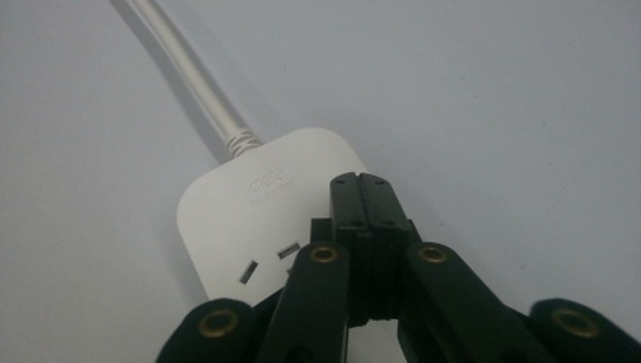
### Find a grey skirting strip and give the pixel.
no grey skirting strip in view

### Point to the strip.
(244,206)

